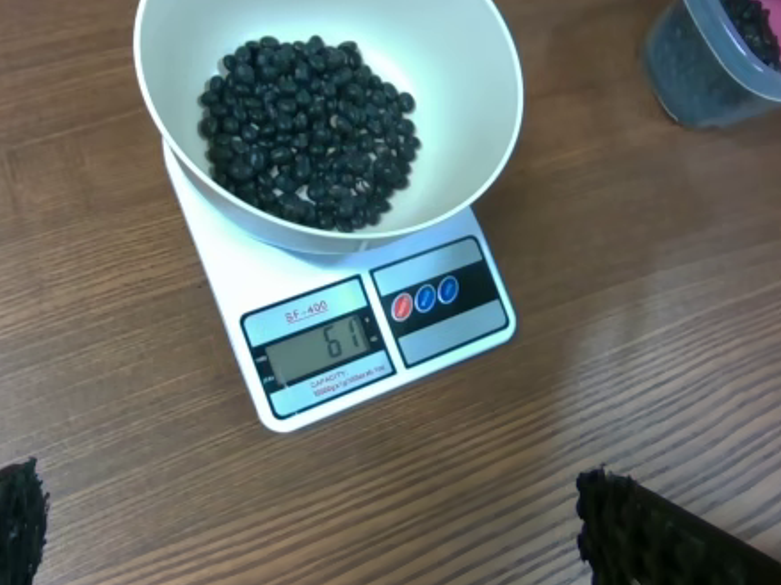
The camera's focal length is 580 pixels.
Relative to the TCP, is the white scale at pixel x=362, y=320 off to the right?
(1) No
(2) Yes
(2) Yes
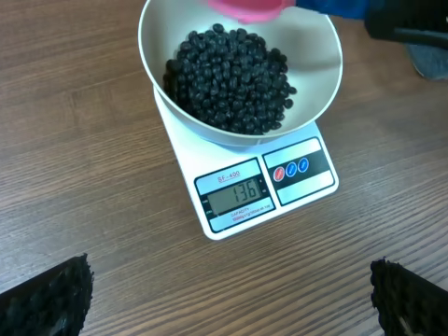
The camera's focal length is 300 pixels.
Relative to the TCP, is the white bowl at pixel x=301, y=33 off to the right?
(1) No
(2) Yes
(2) Yes
